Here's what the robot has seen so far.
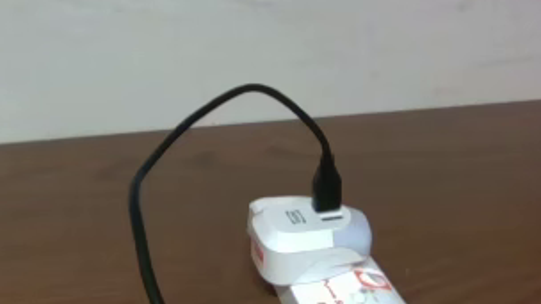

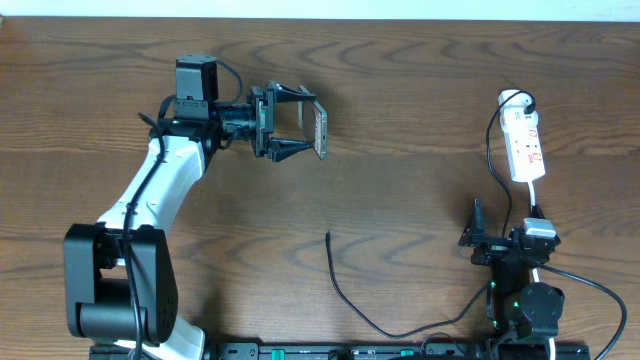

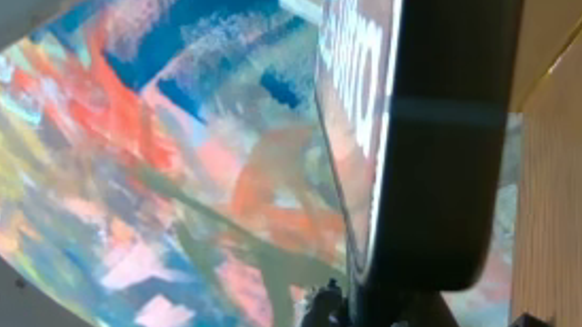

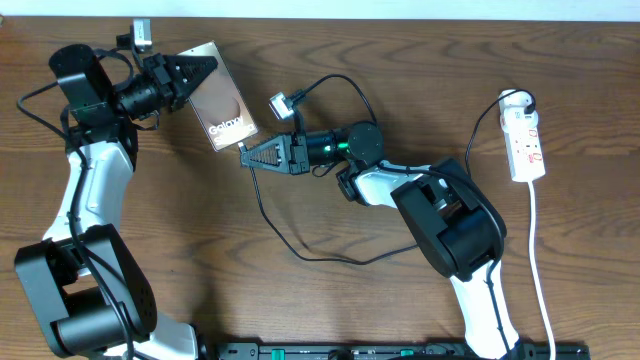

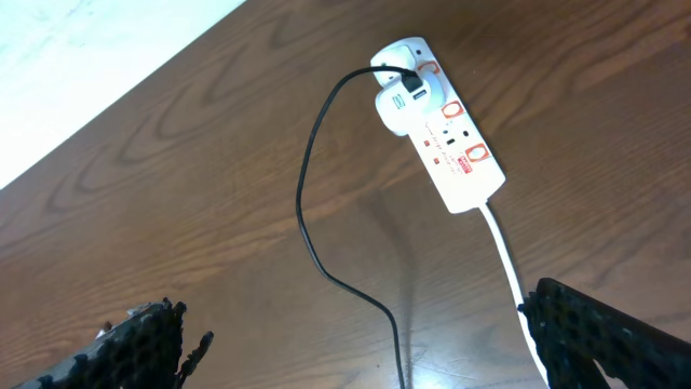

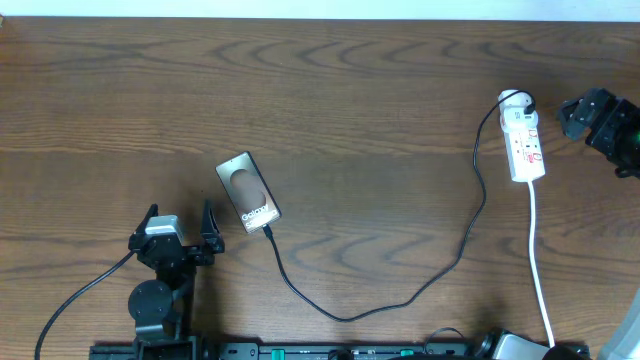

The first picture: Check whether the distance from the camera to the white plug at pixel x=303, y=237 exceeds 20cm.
Yes
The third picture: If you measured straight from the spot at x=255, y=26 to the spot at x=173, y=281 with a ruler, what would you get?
Roughly 54.8cm.
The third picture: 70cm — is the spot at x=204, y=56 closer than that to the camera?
No
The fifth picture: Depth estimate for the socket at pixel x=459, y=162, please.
It's roughly 36.7cm from the lens.
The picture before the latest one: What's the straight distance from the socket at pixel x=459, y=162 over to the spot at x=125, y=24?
approx 48.4cm
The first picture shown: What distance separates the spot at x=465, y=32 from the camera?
I'd say 67.7cm.
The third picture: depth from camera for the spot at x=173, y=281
Approximately 124.2cm.
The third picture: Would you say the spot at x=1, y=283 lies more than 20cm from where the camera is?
Yes
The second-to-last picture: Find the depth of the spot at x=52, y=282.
Somewhere near 61.9cm.
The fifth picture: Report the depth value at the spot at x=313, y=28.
Estimated at 47.6cm.
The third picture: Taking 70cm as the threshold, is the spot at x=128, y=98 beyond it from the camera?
Yes
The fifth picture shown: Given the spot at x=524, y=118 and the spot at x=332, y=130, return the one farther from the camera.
That's the spot at x=332, y=130.
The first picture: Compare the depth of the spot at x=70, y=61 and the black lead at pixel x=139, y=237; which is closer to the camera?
That's the black lead at pixel x=139, y=237.
